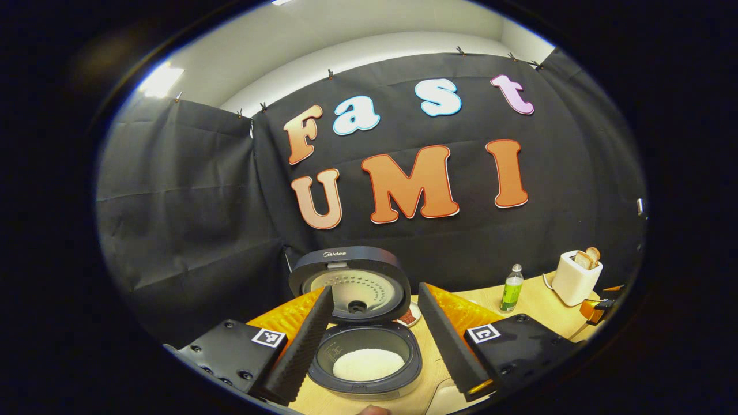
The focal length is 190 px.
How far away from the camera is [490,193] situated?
579 mm

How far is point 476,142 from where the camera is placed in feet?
1.90

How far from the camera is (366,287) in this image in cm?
31.8

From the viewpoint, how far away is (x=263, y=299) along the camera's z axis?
0.77 m

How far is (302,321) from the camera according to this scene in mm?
86

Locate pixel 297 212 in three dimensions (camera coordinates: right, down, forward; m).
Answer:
(-0.408, 0.026, 1.001)

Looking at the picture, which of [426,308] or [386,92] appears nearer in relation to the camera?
[426,308]

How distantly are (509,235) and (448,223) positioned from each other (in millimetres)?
262

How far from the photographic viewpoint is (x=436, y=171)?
2.113 feet

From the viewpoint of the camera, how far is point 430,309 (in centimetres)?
10.8

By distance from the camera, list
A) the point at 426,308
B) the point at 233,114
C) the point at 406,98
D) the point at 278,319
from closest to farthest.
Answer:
the point at 278,319 < the point at 426,308 < the point at 406,98 < the point at 233,114

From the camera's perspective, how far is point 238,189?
83.9 centimetres

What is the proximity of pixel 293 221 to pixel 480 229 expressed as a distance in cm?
95.7

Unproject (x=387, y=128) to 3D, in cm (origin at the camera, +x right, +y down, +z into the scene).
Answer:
(7.9, -38.3, 70.4)

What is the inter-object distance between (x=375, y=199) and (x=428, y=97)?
0.56 metres

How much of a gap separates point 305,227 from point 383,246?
1.619ft

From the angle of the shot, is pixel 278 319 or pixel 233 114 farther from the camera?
pixel 233 114

